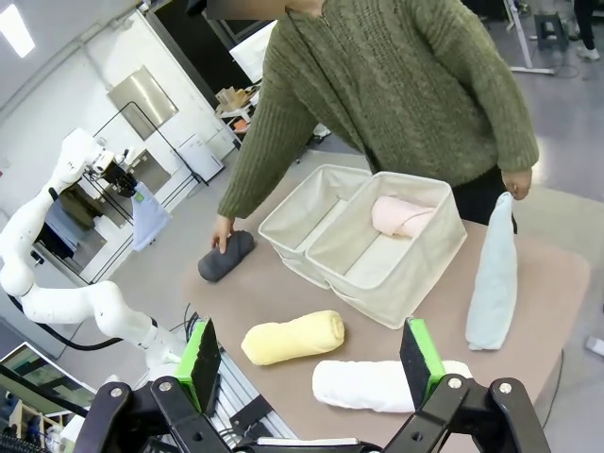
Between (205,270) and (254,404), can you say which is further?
(205,270)

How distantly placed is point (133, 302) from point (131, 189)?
2613 mm

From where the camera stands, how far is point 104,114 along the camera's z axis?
359.4 centimetres

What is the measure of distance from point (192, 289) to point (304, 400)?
2.120 ft

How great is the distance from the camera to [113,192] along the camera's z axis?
12.579 feet

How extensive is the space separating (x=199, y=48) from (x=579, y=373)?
5.022 m

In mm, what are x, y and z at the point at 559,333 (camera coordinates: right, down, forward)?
(445, 172, 459)

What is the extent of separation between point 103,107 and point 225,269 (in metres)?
3.739

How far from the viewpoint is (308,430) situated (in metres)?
0.599

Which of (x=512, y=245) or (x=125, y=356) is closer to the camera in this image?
(x=512, y=245)

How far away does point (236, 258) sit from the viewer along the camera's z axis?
109.5 cm

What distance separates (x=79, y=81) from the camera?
3296 millimetres

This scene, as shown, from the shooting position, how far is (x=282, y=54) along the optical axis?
0.684 m

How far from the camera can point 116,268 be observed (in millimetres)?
4088

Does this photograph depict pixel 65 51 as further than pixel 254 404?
Yes

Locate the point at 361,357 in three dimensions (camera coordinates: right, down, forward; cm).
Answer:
(12.0, 24.8, 65.8)

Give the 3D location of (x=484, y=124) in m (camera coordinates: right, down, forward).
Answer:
(0.382, -0.232, 0.624)

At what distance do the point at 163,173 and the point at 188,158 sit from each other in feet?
1.285

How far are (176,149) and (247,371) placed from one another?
4057 mm

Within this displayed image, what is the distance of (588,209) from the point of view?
1.394 meters

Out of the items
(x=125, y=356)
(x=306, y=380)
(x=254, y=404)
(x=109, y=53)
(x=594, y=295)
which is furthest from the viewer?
(x=109, y=53)

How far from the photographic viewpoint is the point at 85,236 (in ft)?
11.961

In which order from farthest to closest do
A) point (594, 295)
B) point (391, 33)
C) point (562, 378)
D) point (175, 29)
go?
point (175, 29), point (594, 295), point (562, 378), point (391, 33)
